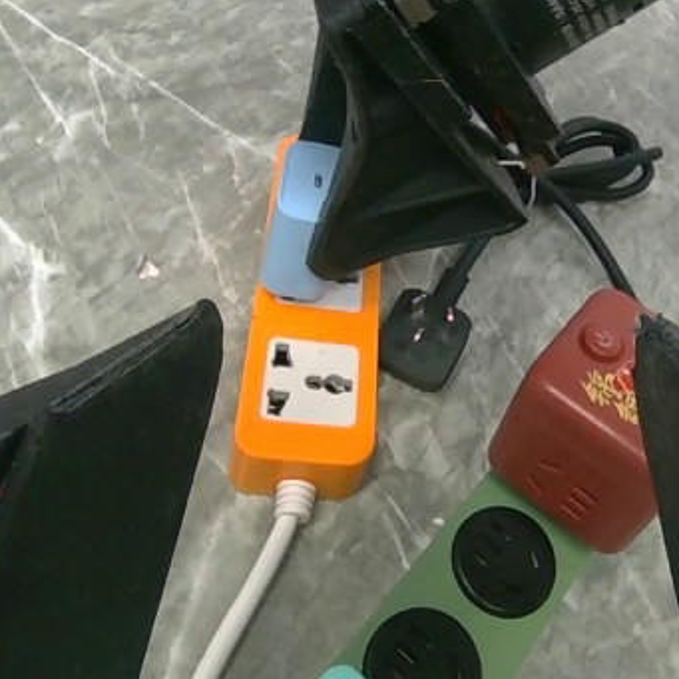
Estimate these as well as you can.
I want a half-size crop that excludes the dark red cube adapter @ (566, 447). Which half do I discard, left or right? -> Right.
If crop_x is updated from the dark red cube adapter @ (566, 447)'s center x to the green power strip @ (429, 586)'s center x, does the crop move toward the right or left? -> Left.
